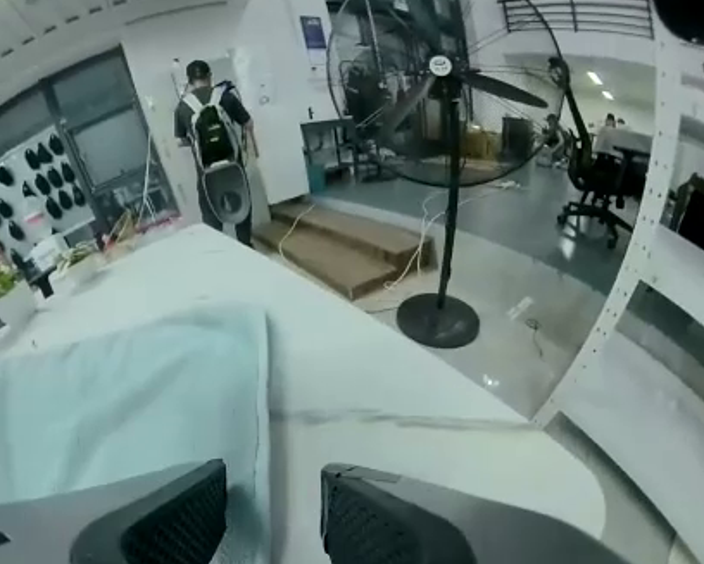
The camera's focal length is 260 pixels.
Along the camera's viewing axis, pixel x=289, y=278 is 25.4 cm out.
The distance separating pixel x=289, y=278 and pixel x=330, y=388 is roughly 14.2 cm.
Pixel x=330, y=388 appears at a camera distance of 13.8 cm.
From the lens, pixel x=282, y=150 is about 258.6 cm away.
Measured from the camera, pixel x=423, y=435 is 11.4 cm away.
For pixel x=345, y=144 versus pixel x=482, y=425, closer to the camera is pixel x=482, y=425.
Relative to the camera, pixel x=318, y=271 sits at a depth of 171.7 cm.
